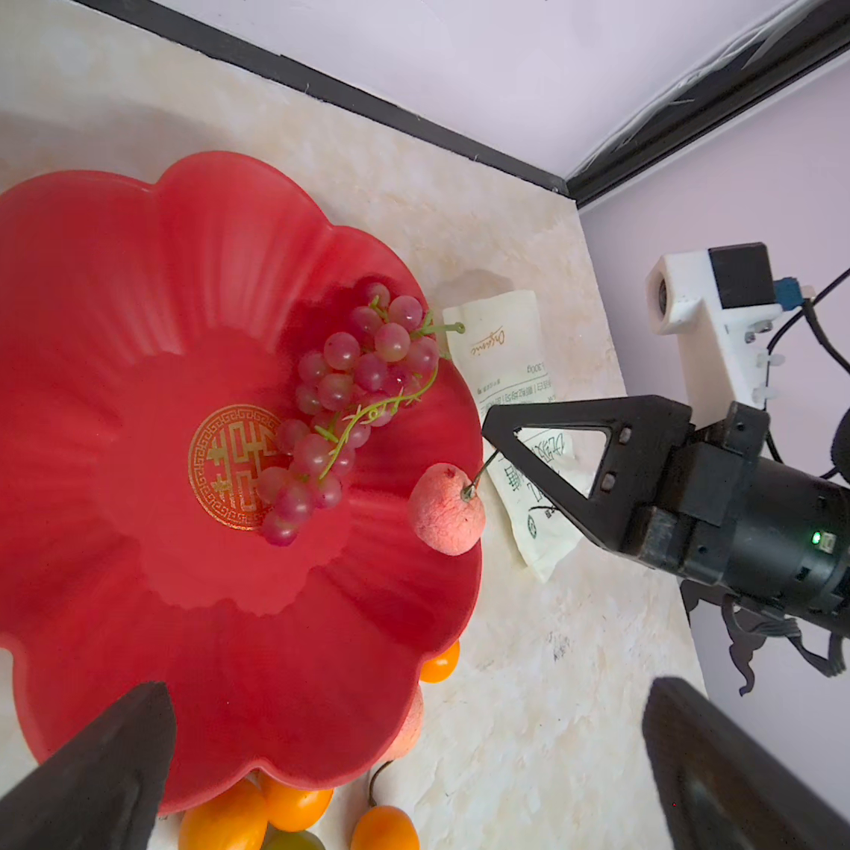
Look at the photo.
What left-right shift would put the TCP in line with the red flower-shaped fruit bowl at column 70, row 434?

left by 13.3cm

How far away along the pointing direction is the red flower-shaped fruit bowl from the gripper fingertips?

about 12.0cm

